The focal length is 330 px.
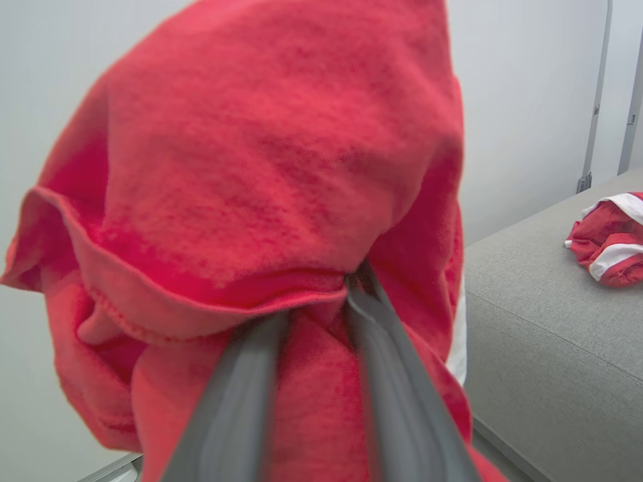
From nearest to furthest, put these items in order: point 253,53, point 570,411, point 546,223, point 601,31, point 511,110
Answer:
point 253,53 → point 570,411 → point 546,223 → point 511,110 → point 601,31

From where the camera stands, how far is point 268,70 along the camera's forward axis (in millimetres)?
67

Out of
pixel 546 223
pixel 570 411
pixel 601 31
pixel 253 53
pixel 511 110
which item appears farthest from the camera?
pixel 601 31

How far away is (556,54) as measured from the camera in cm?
97.8

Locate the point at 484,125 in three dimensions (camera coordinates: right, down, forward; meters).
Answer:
(0.465, -0.330, 0.908)

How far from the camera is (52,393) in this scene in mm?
550

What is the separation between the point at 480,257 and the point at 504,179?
0.571 metres

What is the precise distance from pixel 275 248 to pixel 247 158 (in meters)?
0.020

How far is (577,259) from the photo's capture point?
1.658 ft

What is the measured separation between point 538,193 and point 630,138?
0.429 m

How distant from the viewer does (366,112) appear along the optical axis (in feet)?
0.226

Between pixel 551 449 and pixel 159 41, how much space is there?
0.611m

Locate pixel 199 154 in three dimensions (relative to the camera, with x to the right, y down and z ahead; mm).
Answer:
(-26, -18, 69)

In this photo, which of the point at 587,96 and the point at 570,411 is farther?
the point at 587,96

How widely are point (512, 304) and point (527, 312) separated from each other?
0.024 metres

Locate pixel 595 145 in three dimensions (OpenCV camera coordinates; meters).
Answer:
(1.126, -0.392, 1.282)

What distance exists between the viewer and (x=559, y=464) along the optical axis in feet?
1.424

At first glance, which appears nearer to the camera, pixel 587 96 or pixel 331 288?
pixel 331 288

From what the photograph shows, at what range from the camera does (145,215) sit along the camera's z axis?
0.073 m

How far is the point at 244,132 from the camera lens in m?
0.068

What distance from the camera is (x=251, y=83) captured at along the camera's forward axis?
0.067 meters

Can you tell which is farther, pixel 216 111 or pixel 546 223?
pixel 546 223
